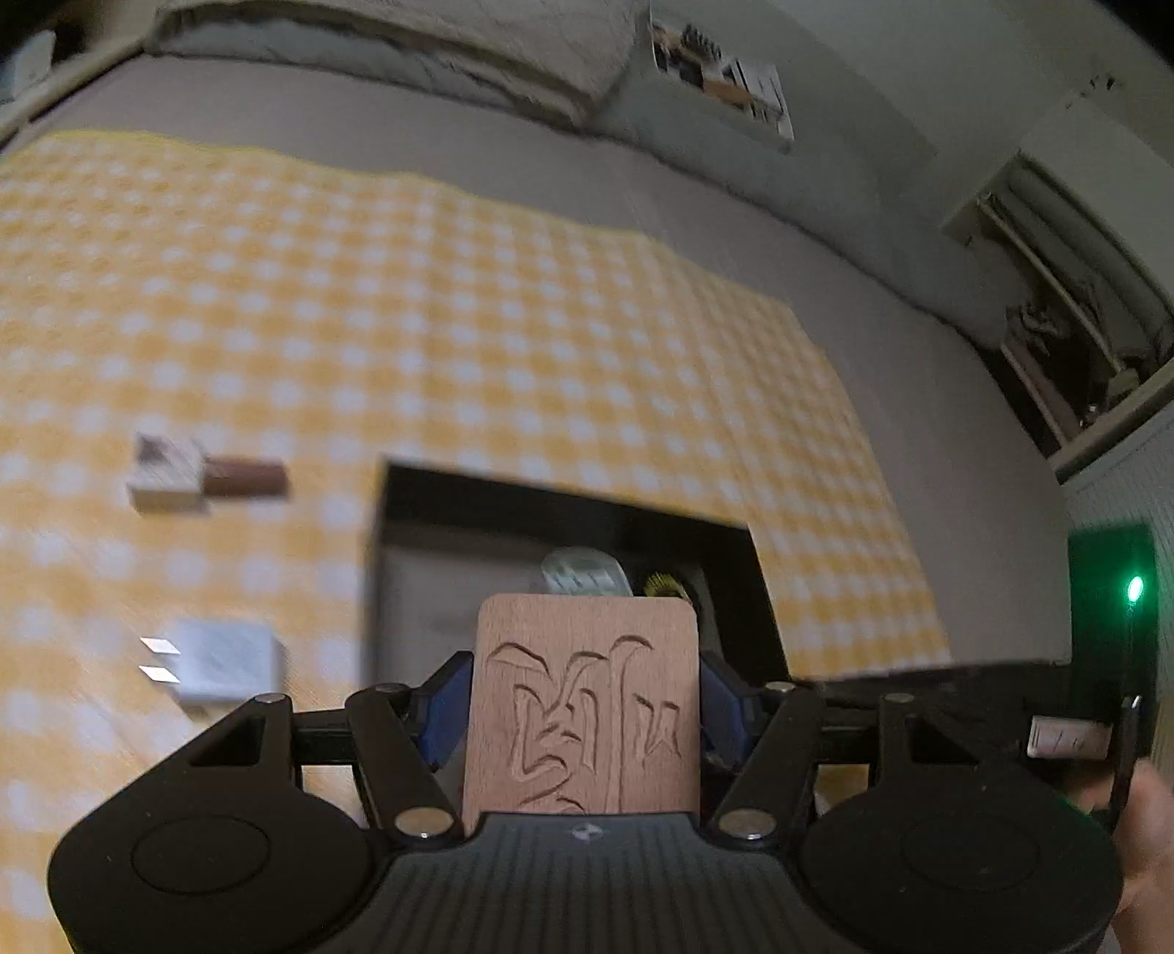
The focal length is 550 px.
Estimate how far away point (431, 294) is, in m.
0.366
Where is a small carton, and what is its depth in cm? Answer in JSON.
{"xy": [166, 473], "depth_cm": 19.8}
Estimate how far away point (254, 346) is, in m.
0.275
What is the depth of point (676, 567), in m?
0.316
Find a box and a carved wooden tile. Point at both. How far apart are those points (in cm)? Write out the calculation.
Box: at (412, 514), depth ≈ 24.2 cm
Carved wooden tile: at (582, 712), depth ≈ 12.8 cm
Difference across the image ≈ 9.5 cm
Depth difference = 24.2 − 12.8 = 11.4 cm
Distance = √(difference across the image² + depth difference²) = √(9.5² + 11.4²) = 14.8 cm
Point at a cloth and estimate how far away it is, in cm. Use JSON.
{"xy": [439, 309], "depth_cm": 36.2}
